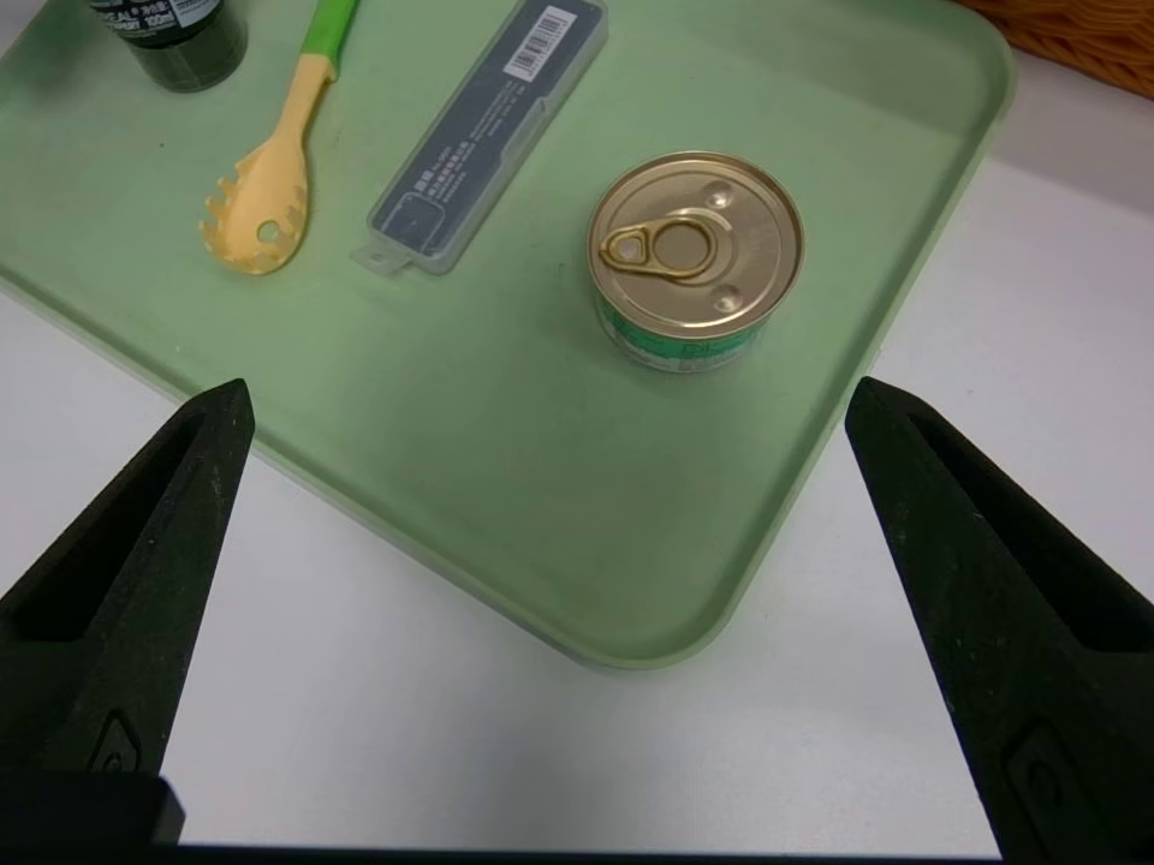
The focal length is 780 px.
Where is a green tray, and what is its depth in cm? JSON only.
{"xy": [577, 476], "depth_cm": 26.6}
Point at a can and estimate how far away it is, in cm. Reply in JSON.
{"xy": [695, 254], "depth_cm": 24.6}
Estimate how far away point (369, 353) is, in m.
0.291
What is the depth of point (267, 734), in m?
0.261
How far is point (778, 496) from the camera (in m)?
0.254
